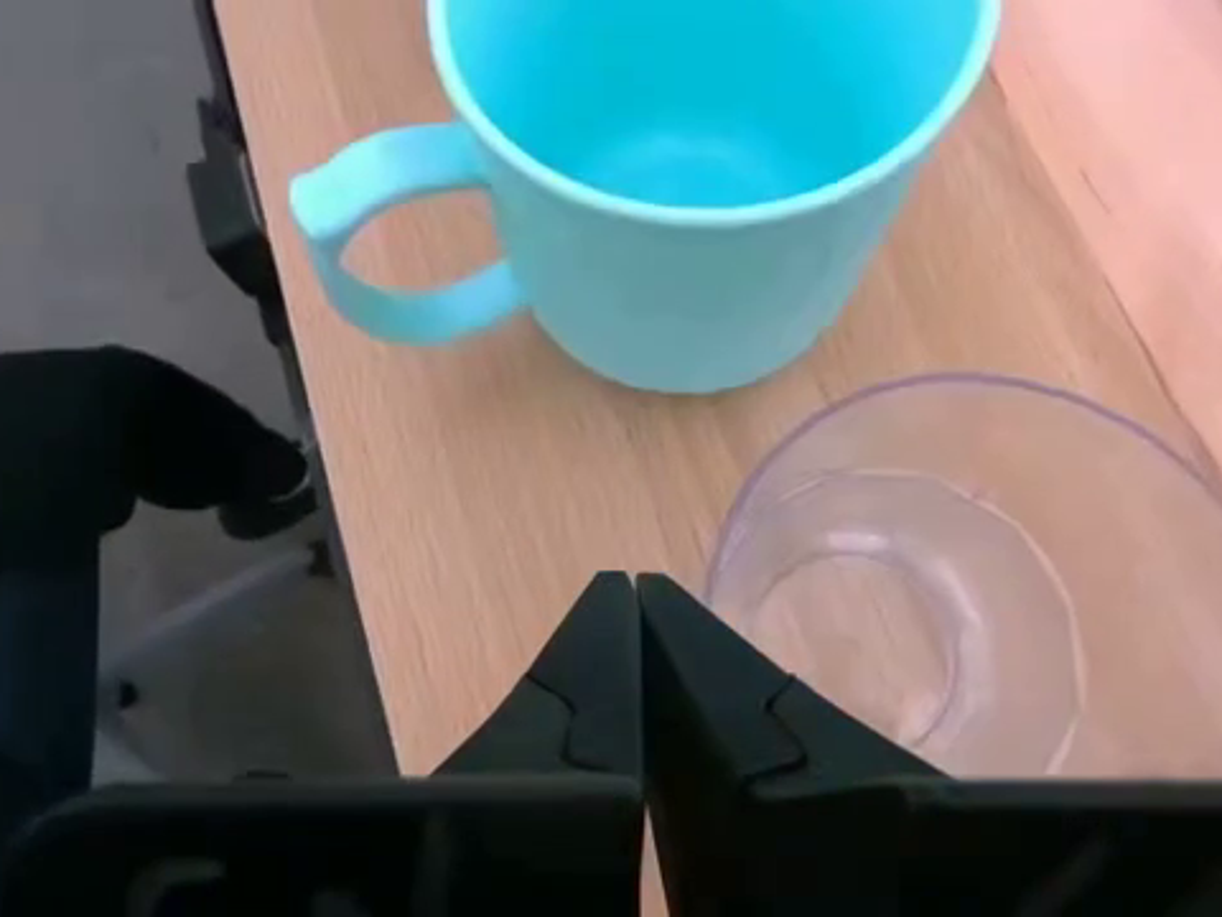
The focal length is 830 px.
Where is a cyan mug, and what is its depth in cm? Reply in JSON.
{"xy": [688, 136], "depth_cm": 20.2}
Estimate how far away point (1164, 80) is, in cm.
37.6
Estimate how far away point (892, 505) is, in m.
0.195
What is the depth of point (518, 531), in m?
0.200
